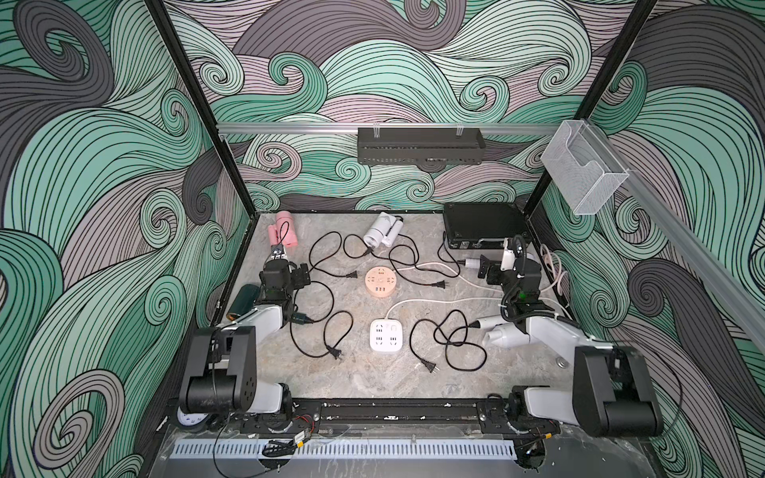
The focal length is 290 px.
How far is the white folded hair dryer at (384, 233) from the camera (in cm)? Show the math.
Physical size ≈ 12.2 cm
Edges: (370, 226), (399, 240)
Size in the image = √((399 - 370)² + (240 - 226)²) = 32 px
Distance = focal length × physical size / size in the image = 290 × 12.2 / 32 = 110.6 cm
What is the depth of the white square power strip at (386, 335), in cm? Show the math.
Physical size ≈ 10.1 cm
Edges: (369, 335), (403, 335)
Size in the image = 403 - 369 = 34 px
Distance = focal length × physical size / size in the image = 290 × 10.1 / 34 = 86.1 cm
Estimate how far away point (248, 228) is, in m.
1.249
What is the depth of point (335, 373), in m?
0.824
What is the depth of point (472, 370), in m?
0.827
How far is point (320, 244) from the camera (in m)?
1.128
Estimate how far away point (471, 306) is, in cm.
95.6
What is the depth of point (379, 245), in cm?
109.7
